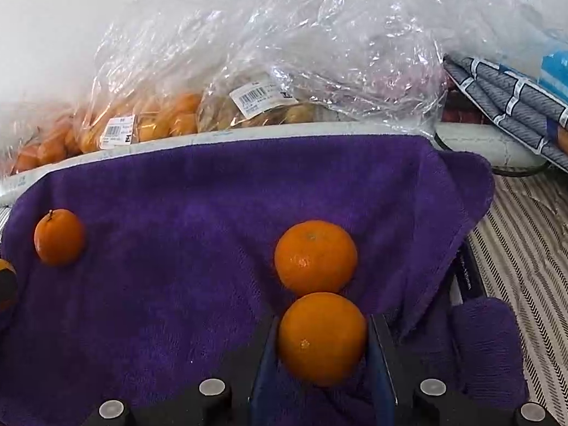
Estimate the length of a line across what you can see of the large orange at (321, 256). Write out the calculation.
True size: about 4.0 cm
Endpoints: (274, 261), (356, 253)
Size in pixels = sqrt((356 - 274)^2 + (261 - 253)^2) = 82 px
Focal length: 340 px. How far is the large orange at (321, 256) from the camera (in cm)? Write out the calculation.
Distance from the camera = focal length * true size / size in pixels = 340 * 4.0 / 82 = 16.6 cm
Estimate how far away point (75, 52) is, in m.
0.295
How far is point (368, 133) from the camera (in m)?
0.221
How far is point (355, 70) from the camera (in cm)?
24.3
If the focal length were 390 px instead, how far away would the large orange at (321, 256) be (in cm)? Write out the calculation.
Distance from the camera = focal length * true size / size in pixels = 390 * 4.0 / 82 = 19.0 cm
